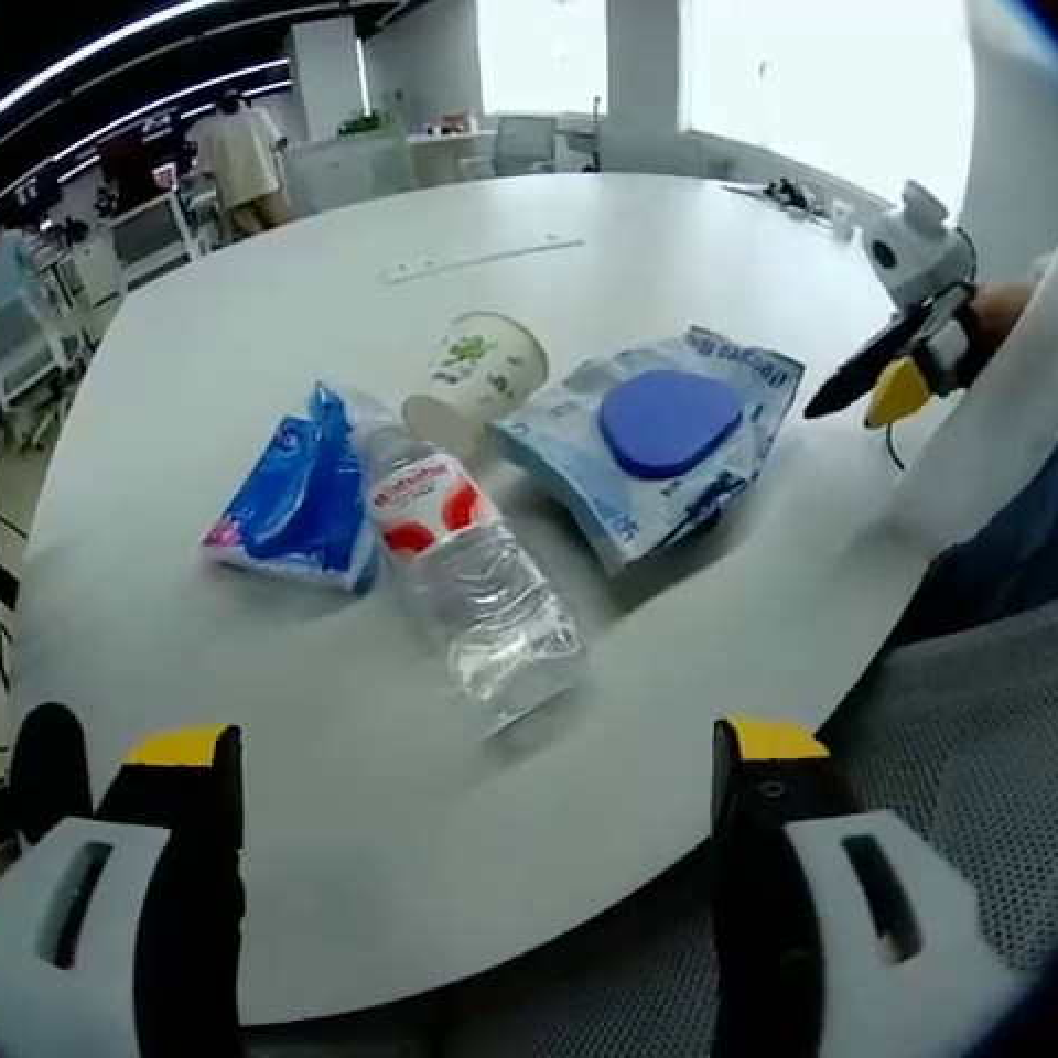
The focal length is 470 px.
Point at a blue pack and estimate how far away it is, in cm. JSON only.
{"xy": [287, 494], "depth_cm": 24.4}
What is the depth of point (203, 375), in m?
0.41
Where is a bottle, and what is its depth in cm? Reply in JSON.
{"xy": [470, 578], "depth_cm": 18.2}
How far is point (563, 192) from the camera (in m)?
0.82
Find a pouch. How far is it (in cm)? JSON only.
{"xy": [651, 441], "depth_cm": 24.0}
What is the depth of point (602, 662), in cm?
20.5
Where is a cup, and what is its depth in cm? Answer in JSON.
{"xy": [479, 375], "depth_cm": 25.9}
